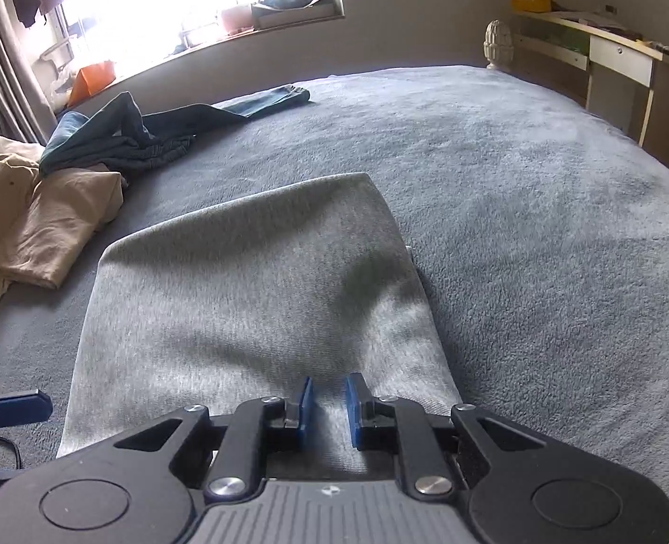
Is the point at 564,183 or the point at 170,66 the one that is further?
the point at 170,66

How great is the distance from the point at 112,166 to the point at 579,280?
613mm

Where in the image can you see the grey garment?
(249, 284)

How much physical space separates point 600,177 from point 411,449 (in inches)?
16.74

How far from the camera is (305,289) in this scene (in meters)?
0.173

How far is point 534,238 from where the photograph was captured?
0.257 m

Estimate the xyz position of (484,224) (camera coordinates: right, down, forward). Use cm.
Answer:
(12.5, -4.1, 27.5)

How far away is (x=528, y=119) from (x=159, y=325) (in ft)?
1.818

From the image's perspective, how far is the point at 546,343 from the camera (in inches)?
7.33

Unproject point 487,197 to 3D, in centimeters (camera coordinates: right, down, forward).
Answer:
(14.4, -7.3, 30.6)

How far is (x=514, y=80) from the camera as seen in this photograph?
64.9 cm

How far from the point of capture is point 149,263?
0.205 m

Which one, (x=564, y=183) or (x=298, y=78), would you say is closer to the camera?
(x=564, y=183)

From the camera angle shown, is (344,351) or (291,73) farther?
(291,73)

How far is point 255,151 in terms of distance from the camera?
0.463 m

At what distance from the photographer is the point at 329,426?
0.416 ft

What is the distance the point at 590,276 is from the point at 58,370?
1.479 feet

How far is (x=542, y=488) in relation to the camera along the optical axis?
46 mm
